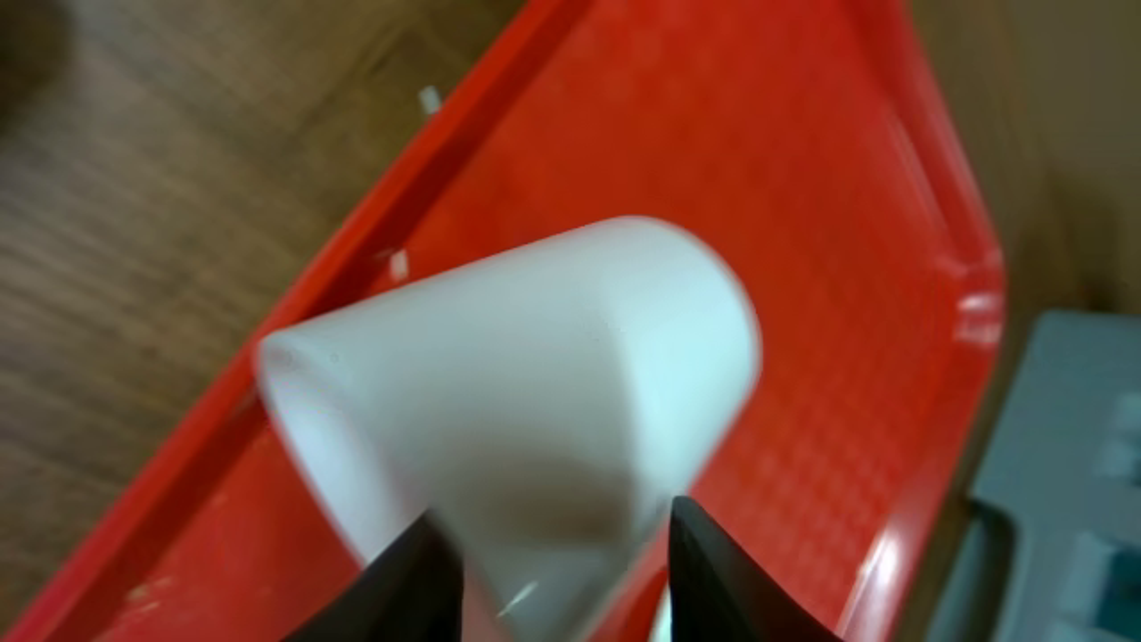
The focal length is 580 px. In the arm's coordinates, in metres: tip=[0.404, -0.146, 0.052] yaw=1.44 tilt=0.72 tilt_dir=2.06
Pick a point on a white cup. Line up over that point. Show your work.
White cup: pixel (517, 395)
Where the gripper would land: (565, 526)
Error right in the image: about -0.012 m
Error up in the image: about 0.024 m
Image right, in the arm's axes = (cos(yaw), sin(yaw)) = (cos(1.44), sin(1.44)) = (0.130, 0.991)
Image up, in the arm's axes = (-sin(yaw), cos(yaw)) = (-0.991, 0.130)
Move = error right * image right + error up * image up = -0.012 * (0.130, 0.991) + 0.024 * (-0.991, 0.130) = (-0.025, -0.009) m
New position = tip + move = (0.404, -0.146) + (-0.025, -0.009) = (0.379, -0.155) m
Distance to move = sqrt((-0.025)^2 + (-0.009)^2) = 0.027 m
Lined up before moving (within 0.02 m)? 0.027 >= 0.02, so no
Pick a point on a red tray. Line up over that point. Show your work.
Red tray: pixel (738, 118)
Where the gripper would land: (565, 526)
Error right in the image: about 0.113 m
Error up in the image: about 0.099 m
Image right, in the arm's axes = (cos(yaw), sin(yaw)) = (cos(1.44), sin(1.44)) = (0.130, 0.991)
Image up, in the arm's axes = (-sin(yaw), cos(yaw)) = (-0.991, 0.130)
Move = error right * image right + error up * image up = 0.113 * (0.130, 0.991) + 0.099 * (-0.991, 0.130) = (-0.083, 0.125) m
New position = tip + move = (0.404, -0.146) + (-0.083, 0.125) = (0.321, -0.021) m
Distance to move = sqrt((-0.083)^2 + 0.125^2) = 0.150 m
Lined up before moving (within 0.02 m)? 0.150 >= 0.02, so no
